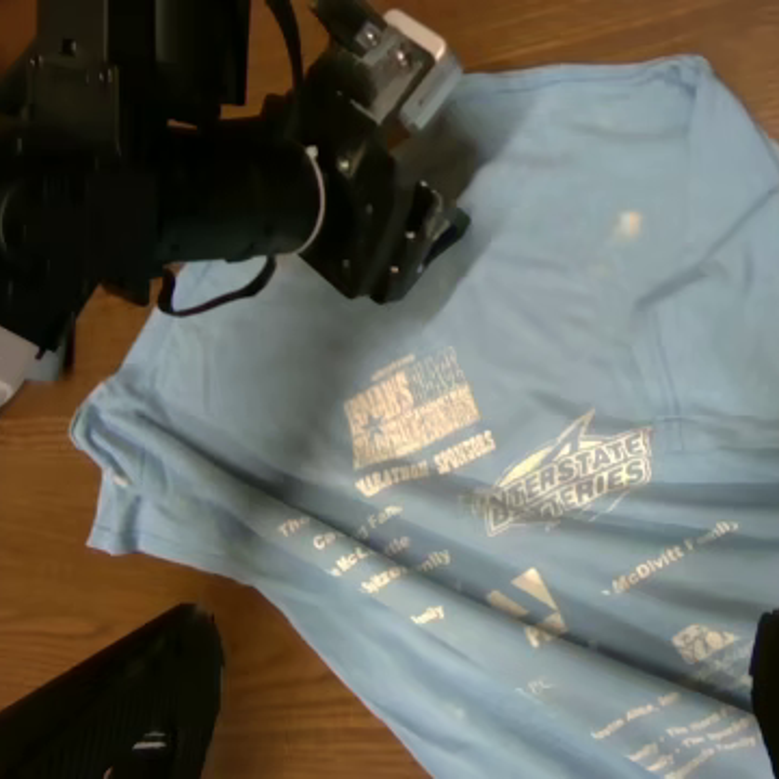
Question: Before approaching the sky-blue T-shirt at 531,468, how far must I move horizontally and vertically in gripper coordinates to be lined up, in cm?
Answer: Right by 2.5 centimetres, then down by 14.7 centimetres.

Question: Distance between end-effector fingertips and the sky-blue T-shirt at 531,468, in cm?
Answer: 32.5 centimetres.

